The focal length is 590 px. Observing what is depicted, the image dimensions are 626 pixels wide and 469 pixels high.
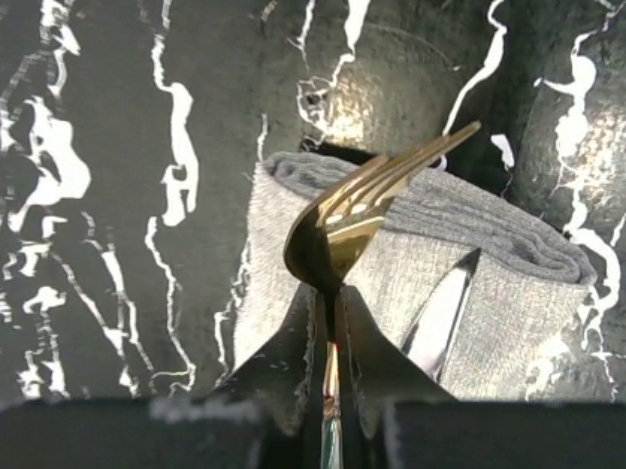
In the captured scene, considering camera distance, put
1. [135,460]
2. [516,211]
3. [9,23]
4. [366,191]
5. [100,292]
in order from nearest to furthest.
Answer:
[135,460] < [366,191] < [516,211] < [9,23] < [100,292]

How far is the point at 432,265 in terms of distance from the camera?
165 mm

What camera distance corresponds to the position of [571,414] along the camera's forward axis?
3.3 centimetres

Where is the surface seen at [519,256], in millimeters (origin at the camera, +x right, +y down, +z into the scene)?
(59, 6, 165)

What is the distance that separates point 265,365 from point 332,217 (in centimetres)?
4.3

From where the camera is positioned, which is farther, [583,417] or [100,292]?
[100,292]

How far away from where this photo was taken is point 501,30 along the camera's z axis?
164 millimetres

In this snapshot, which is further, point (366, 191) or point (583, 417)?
point (366, 191)

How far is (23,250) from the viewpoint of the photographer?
0.248 meters

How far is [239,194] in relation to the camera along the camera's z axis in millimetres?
208

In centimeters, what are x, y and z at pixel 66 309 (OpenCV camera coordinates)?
(-10.4, 3.2, 25.1)

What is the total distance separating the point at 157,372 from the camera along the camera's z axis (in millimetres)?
246

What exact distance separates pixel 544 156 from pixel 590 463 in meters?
0.155

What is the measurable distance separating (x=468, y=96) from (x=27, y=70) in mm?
160

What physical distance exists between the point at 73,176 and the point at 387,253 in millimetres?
132

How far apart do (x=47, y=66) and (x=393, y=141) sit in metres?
0.130

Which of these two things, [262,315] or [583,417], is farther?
[262,315]

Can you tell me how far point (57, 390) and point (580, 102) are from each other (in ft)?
0.800

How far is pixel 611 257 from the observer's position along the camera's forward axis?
0.573 ft

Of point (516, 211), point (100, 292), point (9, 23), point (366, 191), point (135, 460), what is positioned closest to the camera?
point (135, 460)

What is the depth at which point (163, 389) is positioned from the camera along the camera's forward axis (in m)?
0.248

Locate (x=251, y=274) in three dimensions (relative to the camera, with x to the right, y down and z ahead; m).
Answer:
(-0.019, 0.012, 0.186)

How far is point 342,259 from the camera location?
133mm
